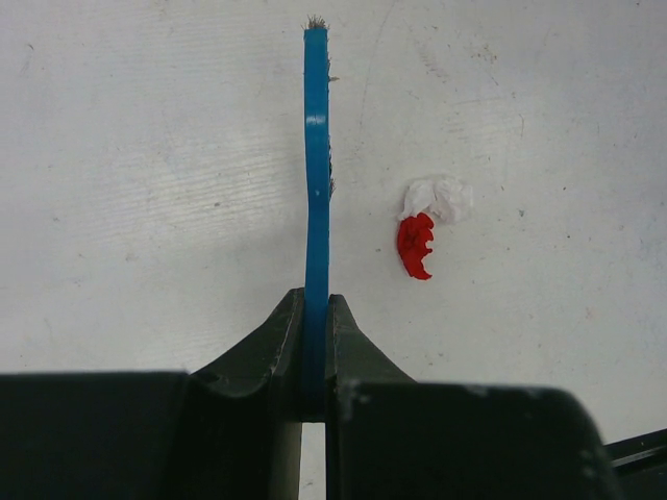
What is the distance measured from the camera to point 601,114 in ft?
1.095

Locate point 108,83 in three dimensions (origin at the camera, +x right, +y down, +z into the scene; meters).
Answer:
(-0.153, -0.117, 0.279)

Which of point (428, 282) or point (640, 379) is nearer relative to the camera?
point (428, 282)

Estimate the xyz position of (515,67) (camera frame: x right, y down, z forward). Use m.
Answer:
(0.145, -0.148, 0.319)

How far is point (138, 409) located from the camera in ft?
0.111

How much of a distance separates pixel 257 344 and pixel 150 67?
263 millimetres

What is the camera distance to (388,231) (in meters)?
0.317

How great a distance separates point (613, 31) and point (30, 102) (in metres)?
0.441

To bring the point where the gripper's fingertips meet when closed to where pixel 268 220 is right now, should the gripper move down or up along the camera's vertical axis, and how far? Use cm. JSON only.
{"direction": "up", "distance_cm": 4.2}

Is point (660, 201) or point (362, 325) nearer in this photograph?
point (362, 325)

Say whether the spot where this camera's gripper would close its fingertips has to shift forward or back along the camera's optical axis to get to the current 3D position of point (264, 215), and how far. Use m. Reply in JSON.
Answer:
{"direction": "forward", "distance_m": 0.153}

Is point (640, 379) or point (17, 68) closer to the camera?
point (17, 68)

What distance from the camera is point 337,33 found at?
29.8 cm

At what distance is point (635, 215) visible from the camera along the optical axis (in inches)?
13.66

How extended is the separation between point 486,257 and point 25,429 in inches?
13.17

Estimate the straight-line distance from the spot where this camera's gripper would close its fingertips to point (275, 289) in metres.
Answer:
0.164

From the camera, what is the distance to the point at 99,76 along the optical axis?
0.277m

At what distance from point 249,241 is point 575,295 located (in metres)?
0.276

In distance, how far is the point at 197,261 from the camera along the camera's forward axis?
299mm

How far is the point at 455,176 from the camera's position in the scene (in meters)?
0.321

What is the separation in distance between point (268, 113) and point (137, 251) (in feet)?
0.450

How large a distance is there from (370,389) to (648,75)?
42.9 centimetres

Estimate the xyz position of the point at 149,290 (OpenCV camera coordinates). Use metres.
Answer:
(-0.132, 0.026, 0.296)

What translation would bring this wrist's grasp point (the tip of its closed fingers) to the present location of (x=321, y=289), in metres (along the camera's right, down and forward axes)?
(0.002, -0.006, -0.016)

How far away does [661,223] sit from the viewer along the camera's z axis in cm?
35.1
